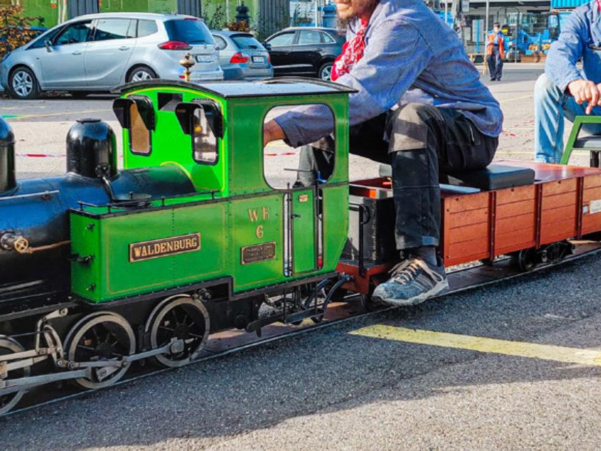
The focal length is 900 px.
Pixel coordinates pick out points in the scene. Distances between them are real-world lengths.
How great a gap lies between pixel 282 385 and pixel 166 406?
0.47 m

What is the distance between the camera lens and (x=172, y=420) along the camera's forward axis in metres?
3.34

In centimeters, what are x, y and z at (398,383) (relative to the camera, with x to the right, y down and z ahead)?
(39, 63, 364)

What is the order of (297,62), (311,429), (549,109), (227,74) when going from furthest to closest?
(297,62)
(227,74)
(549,109)
(311,429)

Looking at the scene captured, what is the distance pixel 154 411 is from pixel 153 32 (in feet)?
47.3

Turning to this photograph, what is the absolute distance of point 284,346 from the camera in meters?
4.13

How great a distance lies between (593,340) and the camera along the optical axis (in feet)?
13.5

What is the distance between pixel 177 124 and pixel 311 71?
19.7m

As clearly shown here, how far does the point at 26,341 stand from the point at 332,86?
1.72 meters

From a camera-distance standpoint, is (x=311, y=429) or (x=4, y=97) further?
(x=4, y=97)

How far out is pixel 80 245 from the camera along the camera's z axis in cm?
354

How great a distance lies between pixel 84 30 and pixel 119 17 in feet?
3.01

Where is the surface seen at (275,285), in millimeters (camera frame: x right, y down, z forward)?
(-107, 263, 4064)

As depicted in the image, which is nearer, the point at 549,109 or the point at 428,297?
the point at 428,297

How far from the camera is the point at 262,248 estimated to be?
3.97 meters

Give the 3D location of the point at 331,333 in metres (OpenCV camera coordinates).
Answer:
(0.15, 0.51, 4.30)

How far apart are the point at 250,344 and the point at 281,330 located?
0.26 metres

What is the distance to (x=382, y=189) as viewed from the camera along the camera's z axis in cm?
493

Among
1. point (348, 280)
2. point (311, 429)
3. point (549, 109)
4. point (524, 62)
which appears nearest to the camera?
point (311, 429)

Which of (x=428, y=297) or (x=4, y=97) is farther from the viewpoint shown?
(x=4, y=97)

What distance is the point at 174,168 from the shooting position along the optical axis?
3.97 m

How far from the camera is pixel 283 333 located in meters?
4.32

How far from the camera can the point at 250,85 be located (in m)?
3.87
